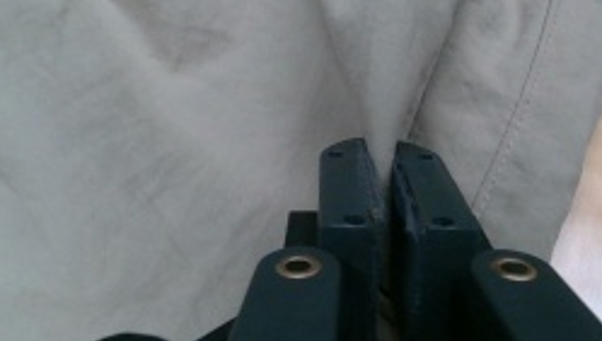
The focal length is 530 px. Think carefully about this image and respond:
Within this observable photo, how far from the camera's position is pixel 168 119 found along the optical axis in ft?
0.38

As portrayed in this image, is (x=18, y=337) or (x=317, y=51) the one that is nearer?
(x=18, y=337)

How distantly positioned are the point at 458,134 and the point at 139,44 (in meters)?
0.08

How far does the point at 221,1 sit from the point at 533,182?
8.5 centimetres

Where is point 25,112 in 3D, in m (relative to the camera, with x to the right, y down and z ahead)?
(-0.060, -0.013, 0.119)

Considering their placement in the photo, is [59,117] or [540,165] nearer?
[540,165]

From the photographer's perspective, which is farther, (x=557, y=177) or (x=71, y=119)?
(x=71, y=119)

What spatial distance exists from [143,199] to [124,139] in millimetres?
16

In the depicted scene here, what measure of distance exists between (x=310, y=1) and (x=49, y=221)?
7.6 cm

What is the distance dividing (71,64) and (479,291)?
105 mm

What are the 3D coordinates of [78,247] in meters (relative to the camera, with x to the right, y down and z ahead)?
(-0.042, 0.015, 0.102)

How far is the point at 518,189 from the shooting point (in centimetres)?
9.4

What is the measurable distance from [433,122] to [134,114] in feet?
0.21

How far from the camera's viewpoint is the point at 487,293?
0.06 metres

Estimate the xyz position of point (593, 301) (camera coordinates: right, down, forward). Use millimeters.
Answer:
(61, 27, 105)

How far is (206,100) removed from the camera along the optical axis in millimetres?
118

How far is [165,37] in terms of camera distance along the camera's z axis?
129mm

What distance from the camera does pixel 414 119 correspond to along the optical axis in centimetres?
10.8

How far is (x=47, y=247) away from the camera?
10.3cm

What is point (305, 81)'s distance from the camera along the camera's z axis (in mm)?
117

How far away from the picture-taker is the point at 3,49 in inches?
5.08
